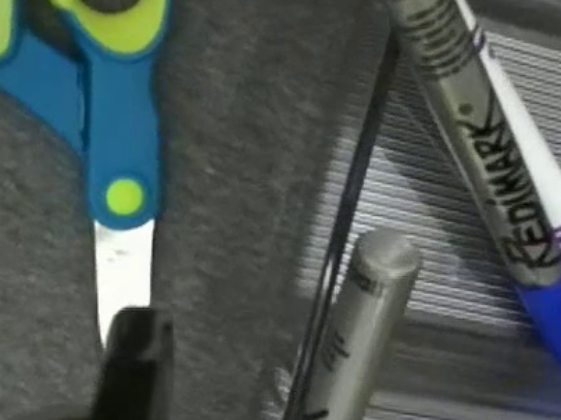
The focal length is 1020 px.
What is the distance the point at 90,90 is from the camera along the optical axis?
266 mm

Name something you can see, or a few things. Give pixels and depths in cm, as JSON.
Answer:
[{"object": "slimmer purple-capped marker", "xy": [553, 196], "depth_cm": 28.4}, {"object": "blue-capped marker", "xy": [483, 142], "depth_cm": 24.3}]

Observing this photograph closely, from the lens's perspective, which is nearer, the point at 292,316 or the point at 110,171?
the point at 110,171

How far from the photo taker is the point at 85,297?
0.948 ft

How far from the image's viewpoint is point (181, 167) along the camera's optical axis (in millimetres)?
286

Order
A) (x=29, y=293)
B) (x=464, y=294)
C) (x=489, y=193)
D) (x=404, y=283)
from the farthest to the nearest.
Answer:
1. (x=464, y=294)
2. (x=29, y=293)
3. (x=489, y=193)
4. (x=404, y=283)

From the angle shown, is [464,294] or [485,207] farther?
[464,294]

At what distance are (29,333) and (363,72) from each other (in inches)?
4.75

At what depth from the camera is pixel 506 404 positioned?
12.68 inches

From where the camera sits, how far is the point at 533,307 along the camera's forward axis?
292 millimetres

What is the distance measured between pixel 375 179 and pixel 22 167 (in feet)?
0.330

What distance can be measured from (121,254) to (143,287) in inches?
0.47

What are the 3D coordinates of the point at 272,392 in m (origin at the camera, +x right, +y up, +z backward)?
(-0.002, -0.056, -0.309)

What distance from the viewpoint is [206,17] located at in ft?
0.915

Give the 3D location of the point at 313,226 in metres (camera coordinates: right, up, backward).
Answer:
(0.009, -0.005, -0.300)

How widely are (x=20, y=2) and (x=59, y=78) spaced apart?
21 mm

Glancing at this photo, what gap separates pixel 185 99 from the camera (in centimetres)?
28.2

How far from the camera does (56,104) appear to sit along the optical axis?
0.265 meters
